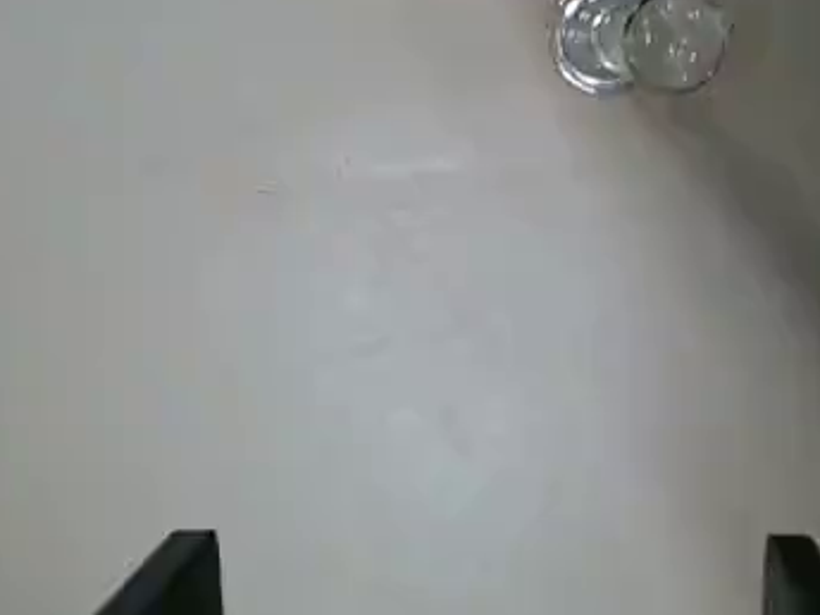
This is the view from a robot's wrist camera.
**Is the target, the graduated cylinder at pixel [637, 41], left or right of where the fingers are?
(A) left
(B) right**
B

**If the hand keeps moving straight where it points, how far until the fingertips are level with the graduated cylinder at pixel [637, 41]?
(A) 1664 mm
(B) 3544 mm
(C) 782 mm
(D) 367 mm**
D

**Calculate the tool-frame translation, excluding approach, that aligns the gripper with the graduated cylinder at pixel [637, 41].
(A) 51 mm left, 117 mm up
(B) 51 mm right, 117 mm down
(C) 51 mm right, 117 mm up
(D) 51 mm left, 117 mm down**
C

